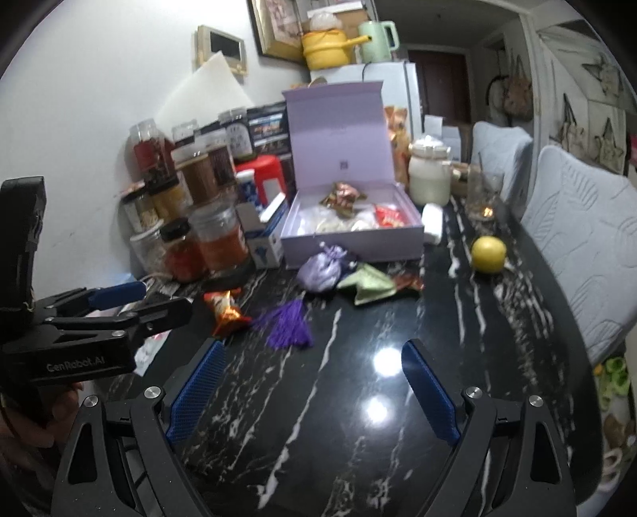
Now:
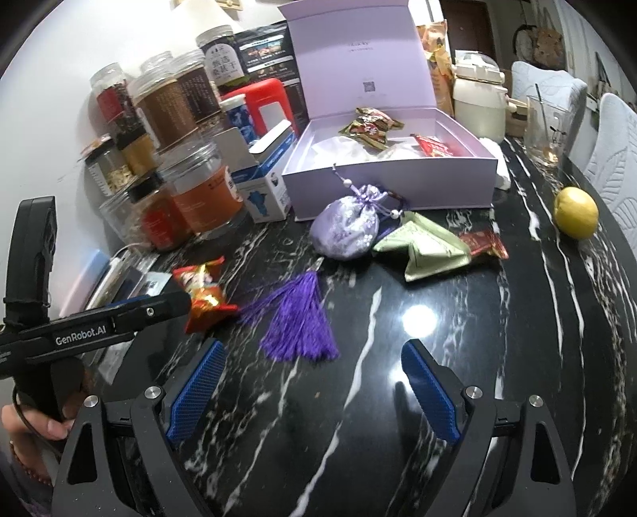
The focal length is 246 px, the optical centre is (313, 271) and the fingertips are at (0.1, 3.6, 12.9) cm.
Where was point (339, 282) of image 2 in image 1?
[315, 306]
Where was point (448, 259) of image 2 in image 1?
[381, 291]
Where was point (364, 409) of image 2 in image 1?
[330, 372]
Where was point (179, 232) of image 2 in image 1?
[198, 269]
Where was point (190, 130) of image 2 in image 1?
[215, 195]
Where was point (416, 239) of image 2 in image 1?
[362, 280]
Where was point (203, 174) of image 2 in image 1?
[222, 229]
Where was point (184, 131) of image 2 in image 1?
[211, 195]
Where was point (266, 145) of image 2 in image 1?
[269, 215]
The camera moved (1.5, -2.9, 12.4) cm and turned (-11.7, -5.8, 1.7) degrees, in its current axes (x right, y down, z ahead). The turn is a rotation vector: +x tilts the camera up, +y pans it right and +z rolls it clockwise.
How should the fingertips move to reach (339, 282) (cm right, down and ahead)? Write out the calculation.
Same point in image 1: (315, 306)
Lens distortion: small
Without the rotation = (315, 306) rotated by (11.7, 5.8, -1.7) degrees = (340, 255)
Shift in y = 255 - 282 = -27 px
Pixels from centre = 255 - 271 = -16 px
Depth = (focal length * move down - pixels from centre * move ahead) / shift = (246 * (-2.9) - (-16) * 12.4) / (-27) = (-713.4 - (-198.4)) / (-27) = -515 / (-27) = 19.1 cm
Right of the camera = (x - centre x) * depth / focal length = (339 - 313) * 19.1 / 246 = 2.0 cm
Down from the camera = (y - centre y) * depth / focal length = (282 - 271) * 19.1 / 246 = 0.9 cm
Offset = (right, down, depth) - fingertips = (2.0, 0.9, 19.1) - (0.1, 3.6, 12.9) = (1.9, -2.7, 6.2) cm
Is that point where the fingertips would close? no
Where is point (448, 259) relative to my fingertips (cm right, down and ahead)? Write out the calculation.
Same point in image 1: (381, 291)
Lens distortion: too large to triangulate
Depth by eye: about 16.3 cm
Right of the camera: about 10.0 cm
Down from the camera: about -0.9 cm
Offset = (right, down, depth) - fingertips = (10.0, -0.9, 16.3) - (0.1, 3.6, 12.9) = (9.9, -4.5, 3.4) cm
Is that point where the fingertips would close? no
